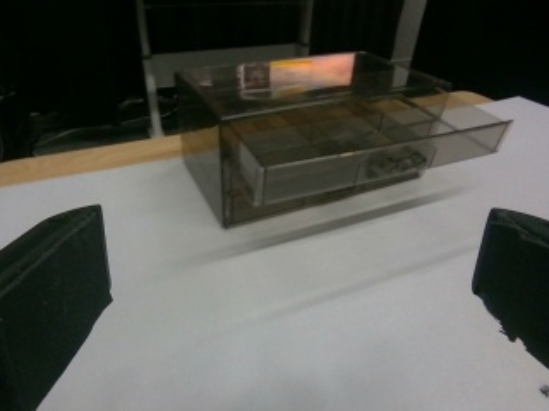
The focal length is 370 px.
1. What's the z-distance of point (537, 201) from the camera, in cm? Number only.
39.7
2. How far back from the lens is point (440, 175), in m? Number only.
0.428
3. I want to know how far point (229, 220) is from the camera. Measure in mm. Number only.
330
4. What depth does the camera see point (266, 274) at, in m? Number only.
0.295
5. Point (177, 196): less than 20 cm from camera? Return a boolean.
false
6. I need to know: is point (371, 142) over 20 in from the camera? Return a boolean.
false
